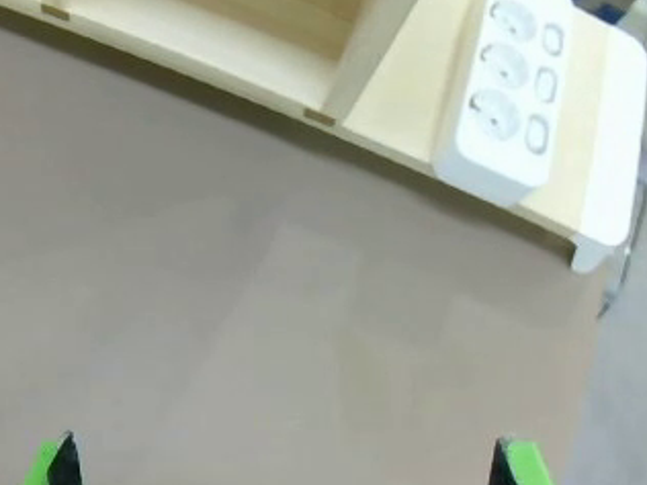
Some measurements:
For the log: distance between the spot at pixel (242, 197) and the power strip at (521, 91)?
20.8 centimeters
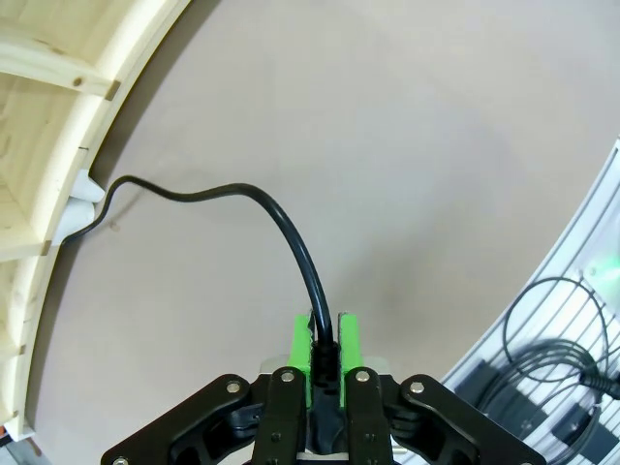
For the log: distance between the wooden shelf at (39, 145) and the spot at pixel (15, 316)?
22.6 centimeters
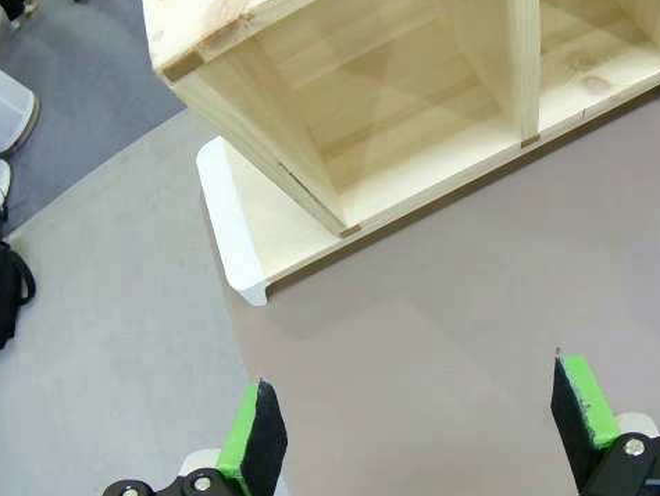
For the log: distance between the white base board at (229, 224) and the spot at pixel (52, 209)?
179.0 centimeters
